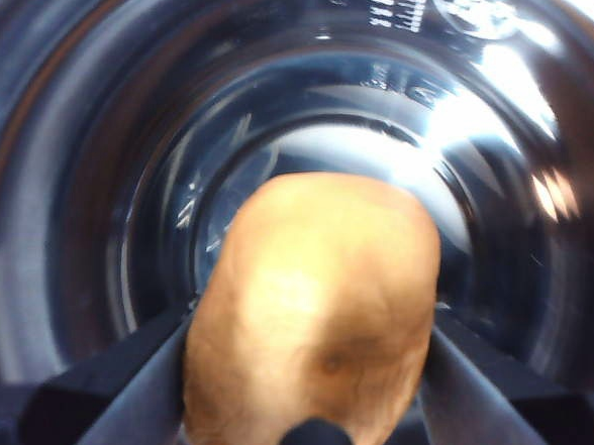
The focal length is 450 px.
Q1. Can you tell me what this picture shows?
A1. A gripper holds what looks like an orange-brown potato over the inside of a shiny, round metal pot.

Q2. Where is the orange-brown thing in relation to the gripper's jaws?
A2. It is between the two jaws.

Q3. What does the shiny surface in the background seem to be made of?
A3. Polished metal

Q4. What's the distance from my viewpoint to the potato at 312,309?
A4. Around 82 millimeters

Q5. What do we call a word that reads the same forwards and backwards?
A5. It is called a palindrome.

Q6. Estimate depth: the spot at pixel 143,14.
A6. Around 123 millimeters

